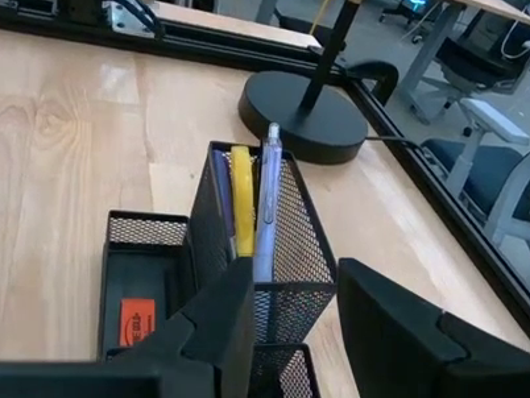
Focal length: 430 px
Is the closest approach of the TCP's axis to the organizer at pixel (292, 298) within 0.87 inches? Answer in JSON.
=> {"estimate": false}
